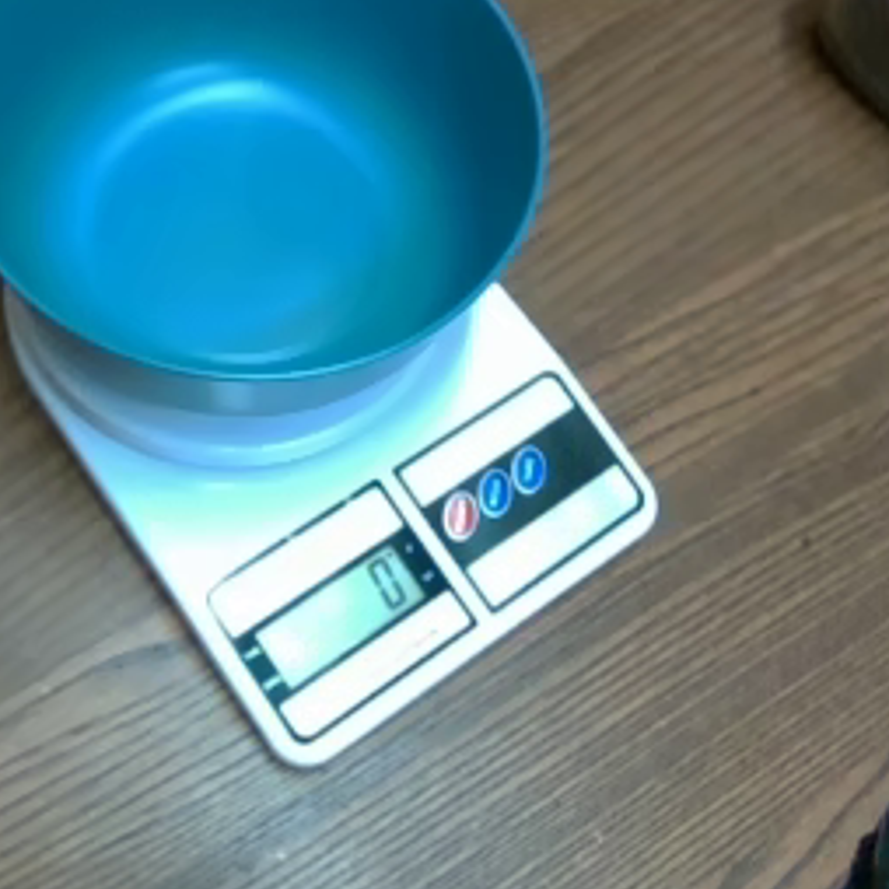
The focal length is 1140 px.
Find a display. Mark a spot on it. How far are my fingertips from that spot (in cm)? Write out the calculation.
Where the fingertips would meet: pixel (313, 884), depth: about 9.5 cm
Display: pixel (369, 596), depth: about 35.2 cm
Forward = object depth - fingertip depth = 35.2 - 9.5 = 25.7 cm
Right of the fingertips: about 1.5 cm
Down from the fingertips: about 0.2 cm
Distance = sqrt(forward^2 + right^2 + down^2) = sqrt(25.7^2 + 1.5^2 + 0.2^2) = 25.7 cm
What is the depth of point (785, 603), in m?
0.385
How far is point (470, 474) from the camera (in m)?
0.368
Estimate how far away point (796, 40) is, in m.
0.477
